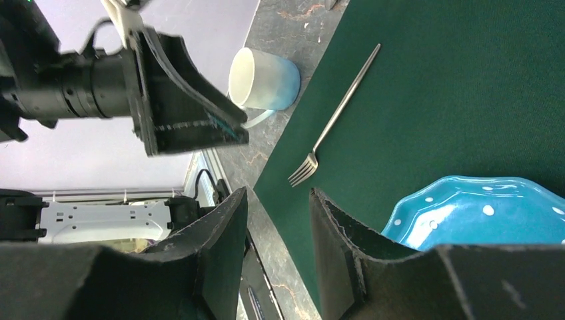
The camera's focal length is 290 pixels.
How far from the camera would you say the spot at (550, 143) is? 207 mm
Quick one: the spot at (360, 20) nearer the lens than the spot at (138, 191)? Yes
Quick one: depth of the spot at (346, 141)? 373 mm
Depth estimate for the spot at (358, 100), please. 357 mm
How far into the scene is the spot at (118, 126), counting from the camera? 747 mm
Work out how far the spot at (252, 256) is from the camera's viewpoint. 568 mm
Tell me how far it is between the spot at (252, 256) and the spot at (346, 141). 321 mm
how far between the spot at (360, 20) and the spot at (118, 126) 660 mm
